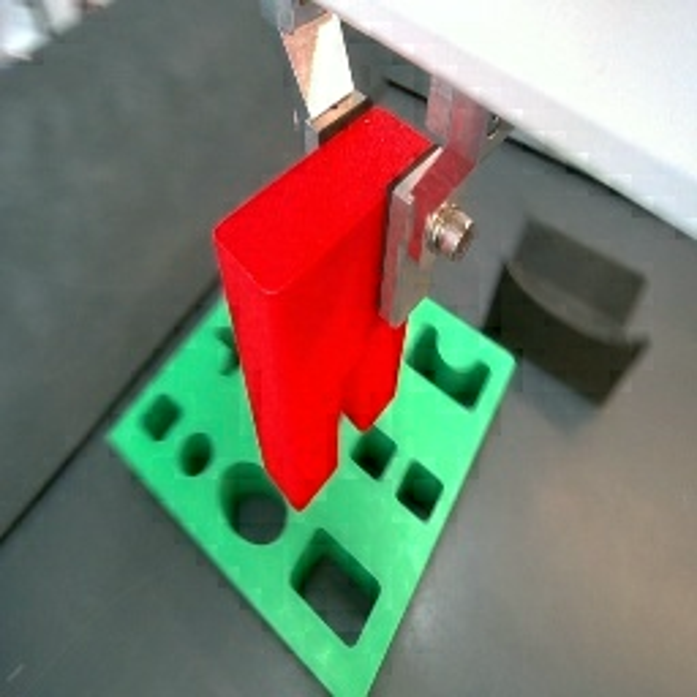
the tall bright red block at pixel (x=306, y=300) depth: 115 mm
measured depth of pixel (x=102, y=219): 371 mm
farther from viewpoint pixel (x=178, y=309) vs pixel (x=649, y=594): Pixel (x=178, y=309)
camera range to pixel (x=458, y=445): 312 mm
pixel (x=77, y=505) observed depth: 347 mm
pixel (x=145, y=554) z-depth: 329 mm
